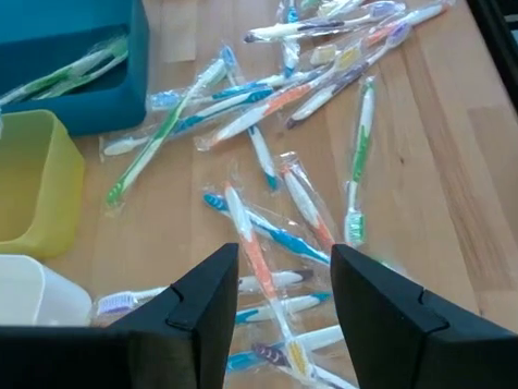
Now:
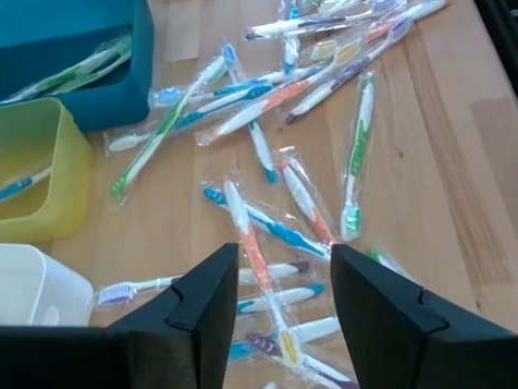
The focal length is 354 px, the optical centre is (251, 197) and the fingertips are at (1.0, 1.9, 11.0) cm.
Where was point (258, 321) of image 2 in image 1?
[264, 330]
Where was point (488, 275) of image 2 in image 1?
[489, 281]
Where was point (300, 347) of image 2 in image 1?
[308, 356]
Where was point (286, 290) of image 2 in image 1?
[291, 298]
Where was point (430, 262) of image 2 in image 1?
[433, 269]
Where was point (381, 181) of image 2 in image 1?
[383, 187]
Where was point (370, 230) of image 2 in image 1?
[374, 237]
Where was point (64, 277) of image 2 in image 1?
[60, 287]
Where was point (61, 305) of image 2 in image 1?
[59, 316]
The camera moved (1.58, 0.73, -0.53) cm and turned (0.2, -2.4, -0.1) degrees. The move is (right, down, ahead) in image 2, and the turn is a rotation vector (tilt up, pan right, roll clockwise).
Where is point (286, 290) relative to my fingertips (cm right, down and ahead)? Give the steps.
In image 1: (291, 298)
Lens distortion: small
Corrected for the turn = (291, 298) rotated by (-0.2, 2.4, 0.1) degrees = (306, 300)
Parallax in x = 306 - 286 = 20 px
Pixels from centre = 306 - 251 = 55 px
Depth = (focal length * move right - pixels from centre * move ahead) / parallax = (354 * 1.58 - 55 * (-0.53)) / 20 = (559.32 - (-29.15)) / 20 = 588.47 / 20 = 29.4 cm
Right of the camera = (x - centre x) * depth / focal length = (286 - 251) * 29.4 / 354 = 2.9 cm
Down from the camera = (y - centre y) * depth / focal length = (290 - 197) * 29.4 / 354 = 7.7 cm
Offset = (right, down, depth) - fingertips = (2.9, 7.7, 29.4) - (1.0, 1.9, 11.0) = (1.9, 5.8, 18.4) cm
Would closing now pinch that exact spot? no
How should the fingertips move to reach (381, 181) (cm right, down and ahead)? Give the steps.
In image 1: (383, 187)
Lens distortion: small
Corrected for the turn = (383, 187) rotated by (-0.2, 2.4, 0.1) degrees = (400, 188)
Parallax in x = 400 - 381 = 19 px
Pixels from centre = 400 - 251 = 149 px
Depth = (focal length * move right - pixels from centre * move ahead) / parallax = (354 * 1.58 - 149 * (-0.53)) / 19 = (559.32 - (-78.97)) / 19 = 638.29 / 19 = 33.6 cm
Right of the camera = (x - centre x) * depth / focal length = (381 - 251) * 33.6 / 354 = 12.3 cm
Down from the camera = (y - centre y) * depth / focal length = (181 - 197) * 33.6 / 354 = -1.5 cm
Offset = (right, down, depth) - fingertips = (12.3, -1.5, 33.6) - (1.0, 1.9, 11.0) = (11.3, -3.4, 22.6) cm
Would closing now pinch that exact spot? no
